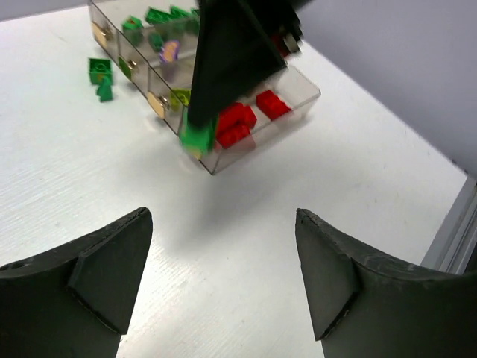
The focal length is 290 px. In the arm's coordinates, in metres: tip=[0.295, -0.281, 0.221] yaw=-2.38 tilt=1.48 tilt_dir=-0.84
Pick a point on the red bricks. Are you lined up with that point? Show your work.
Red bricks: at (236, 124)
Going straight down, the gripper lands at: (175, 299)
Gap right in the picture ≈ 0.060 m
Gap up in the picture ≈ 0.248 m
Picture right, in the arm's axes = (cos(yaw), sin(yaw)) = (cos(-2.38), sin(-2.38)) = (-0.724, -0.690)
Picture up, in the arm's axes = (-sin(yaw), cos(yaw)) = (0.690, -0.724)
Move = gap right × picture right + gap up × picture up = 0.060 × (-0.724, -0.690) + 0.248 × (0.690, -0.724) = (0.128, -0.221) m
Goal = tip + move = (0.295, -0.281) + (0.128, -0.221) = (0.423, -0.502) m
Distance to move = √(0.128² + (-0.221)²) = 0.255 m
Lined up (within 0.02 m)? 0.255 ≥ 0.02, so no
